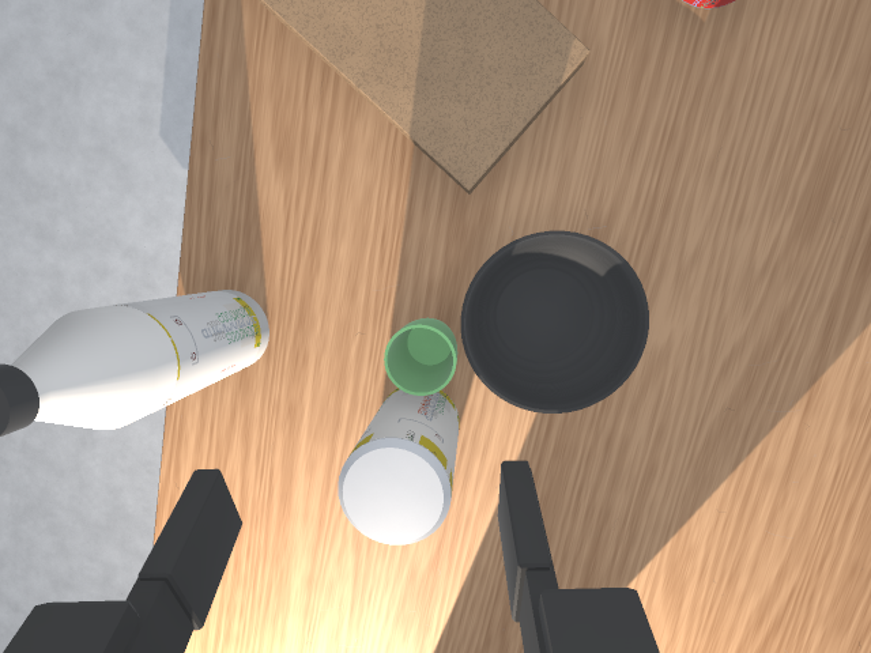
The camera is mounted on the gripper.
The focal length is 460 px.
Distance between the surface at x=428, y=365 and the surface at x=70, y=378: 22.5cm
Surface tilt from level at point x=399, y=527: 0 degrees
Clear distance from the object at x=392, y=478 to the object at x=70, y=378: 10.8cm
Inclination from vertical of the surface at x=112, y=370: 27 degrees
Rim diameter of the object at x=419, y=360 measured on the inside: 4.4cm
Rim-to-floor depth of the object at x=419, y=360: 6.1cm
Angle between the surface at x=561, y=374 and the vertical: 42 degrees
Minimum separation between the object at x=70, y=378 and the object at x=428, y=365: 10.9cm
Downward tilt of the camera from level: 80 degrees
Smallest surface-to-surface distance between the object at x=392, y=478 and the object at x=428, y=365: 0.9cm
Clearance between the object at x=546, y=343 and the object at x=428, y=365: 0.5cm
